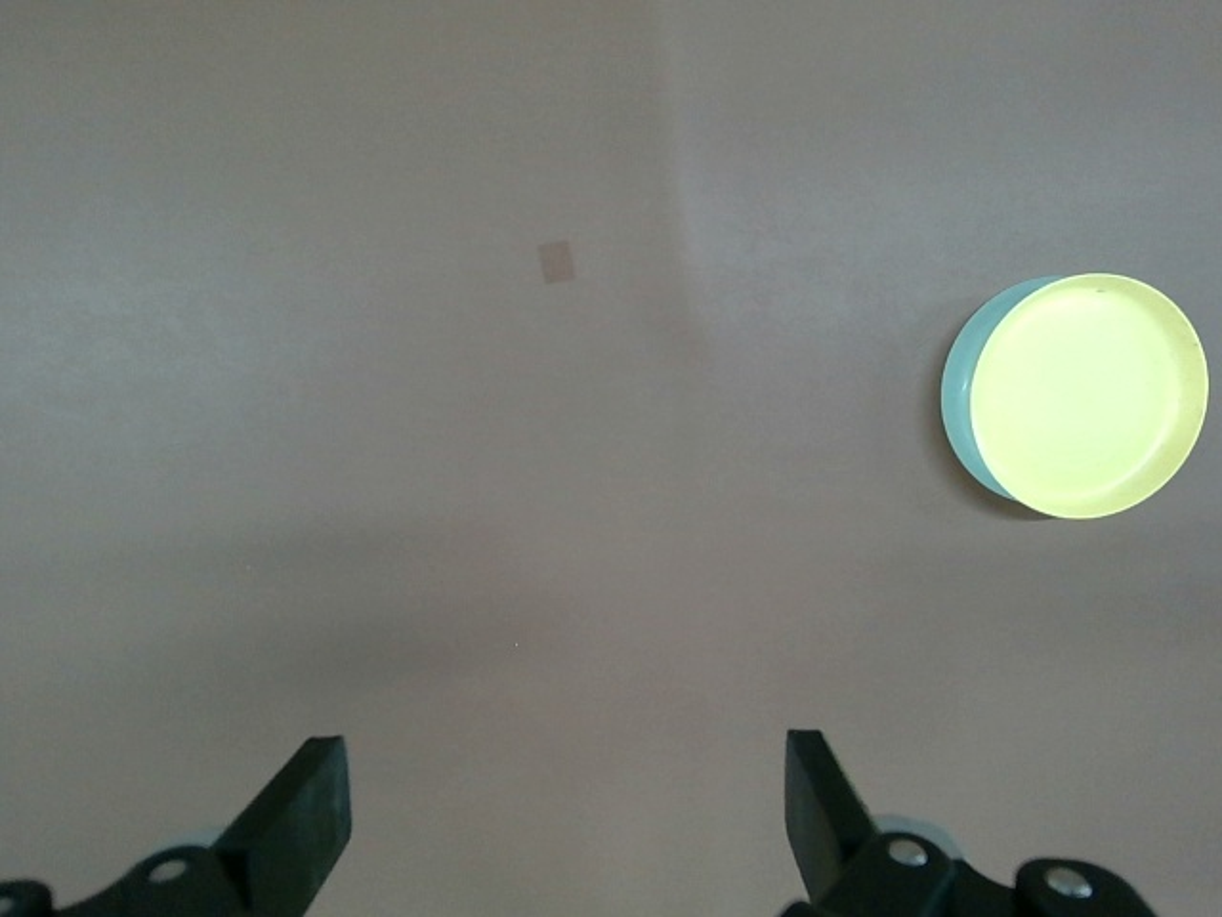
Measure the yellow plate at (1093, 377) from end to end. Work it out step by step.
True size ≈ 18.3 cm
Edges: (1008, 315), (1170, 477)
Size in pixels = √((1170 − 1008)² + (477 − 315)²) = 229 px
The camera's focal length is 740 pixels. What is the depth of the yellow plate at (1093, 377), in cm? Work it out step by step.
Distance = focal length × true size / size in pixels = 740 × 18.3 / 229 = 59.1 cm
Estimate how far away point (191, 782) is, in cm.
61.5
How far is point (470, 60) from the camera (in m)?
0.543
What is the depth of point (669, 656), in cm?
61.0
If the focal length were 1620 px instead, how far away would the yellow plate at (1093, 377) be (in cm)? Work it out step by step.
Distance = focal length × true size / size in pixels = 1620 × 18.3 / 229 = 129.5 cm
